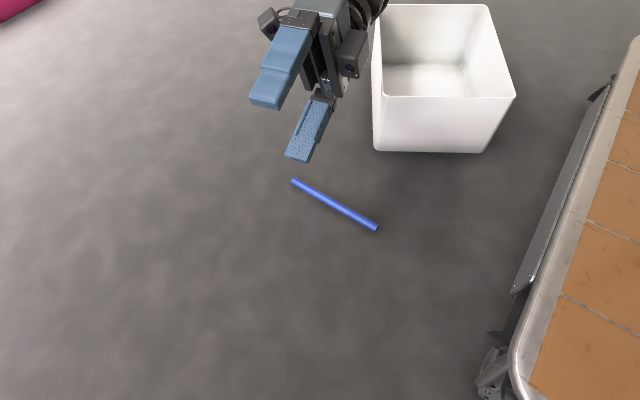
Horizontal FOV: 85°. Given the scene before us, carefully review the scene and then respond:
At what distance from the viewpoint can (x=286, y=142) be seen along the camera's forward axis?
23.56 inches

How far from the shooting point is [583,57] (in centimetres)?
68.4

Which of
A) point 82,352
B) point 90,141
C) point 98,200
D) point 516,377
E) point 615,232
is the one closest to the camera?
point 516,377

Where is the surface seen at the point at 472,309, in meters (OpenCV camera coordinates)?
(0.194, 0.139, 0.448)

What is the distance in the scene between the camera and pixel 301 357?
0.425 metres

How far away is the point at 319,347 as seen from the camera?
1.412ft

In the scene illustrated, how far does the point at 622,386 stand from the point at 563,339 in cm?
4.8

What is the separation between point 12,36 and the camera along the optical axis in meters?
0.780

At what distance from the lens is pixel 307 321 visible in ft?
1.465

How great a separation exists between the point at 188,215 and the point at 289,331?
0.232m

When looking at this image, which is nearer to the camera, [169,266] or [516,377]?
[516,377]

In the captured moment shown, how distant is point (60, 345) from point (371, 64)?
654mm

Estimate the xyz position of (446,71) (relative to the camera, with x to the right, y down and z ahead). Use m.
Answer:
(0.241, -0.245, 0.672)

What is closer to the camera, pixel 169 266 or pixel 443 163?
pixel 169 266

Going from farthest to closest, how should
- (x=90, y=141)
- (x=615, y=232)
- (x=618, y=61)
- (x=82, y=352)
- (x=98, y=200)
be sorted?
(x=618, y=61), (x=90, y=141), (x=98, y=200), (x=82, y=352), (x=615, y=232)

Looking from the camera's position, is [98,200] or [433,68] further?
[433,68]

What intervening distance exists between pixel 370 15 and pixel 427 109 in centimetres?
17.0

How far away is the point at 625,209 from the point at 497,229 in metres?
0.160

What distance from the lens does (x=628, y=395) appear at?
274 mm

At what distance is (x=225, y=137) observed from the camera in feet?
1.996

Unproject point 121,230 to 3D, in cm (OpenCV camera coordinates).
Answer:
(-29.4, 4.5, 52.2)

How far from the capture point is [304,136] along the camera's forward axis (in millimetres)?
395

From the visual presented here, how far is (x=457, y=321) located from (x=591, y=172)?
227 mm
